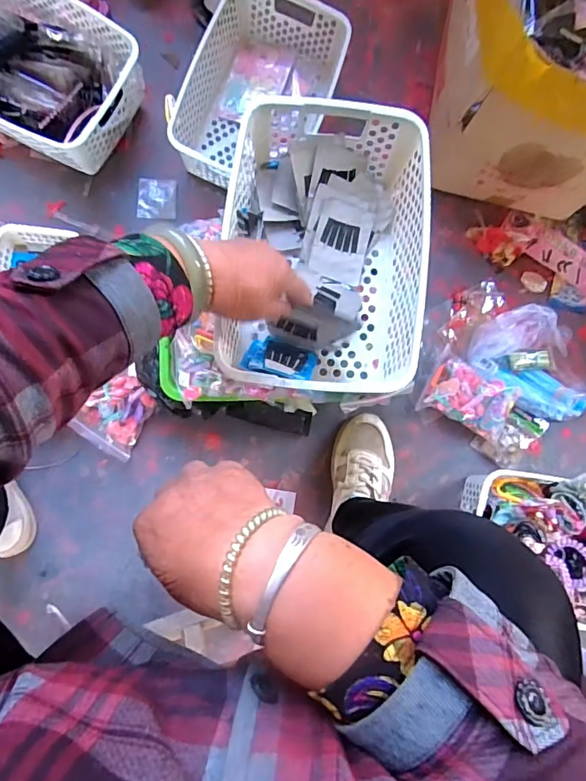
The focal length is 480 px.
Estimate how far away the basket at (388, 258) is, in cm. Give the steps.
Opposite edges: (321, 99), (321, 398)
True span ≈ 31.6 cm
Span in the image = 398 − 99 = 299 px
Depth = focal length × true span / span in the image = 480 × 31.6 / 299 = 50.7 cm
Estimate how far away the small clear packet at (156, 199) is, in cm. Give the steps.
Opposite edges: (156, 179), (156, 220)
True span ≈ 6.5 cm
Span in the image = 220 − 179 = 41 px
Depth = focal length × true span / span in the image = 480 × 6.5 / 41 = 76.1 cm
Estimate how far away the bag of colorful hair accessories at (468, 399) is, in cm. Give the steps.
Opposite edges: (429, 376), (508, 416)
True span ≈ 14.0 cm
Span in the image = √((508 − 429)² + (416 − 376)²) = 89 px
Depth = focal length × true span / span in the image = 480 × 14.0 / 89 = 75.5 cm
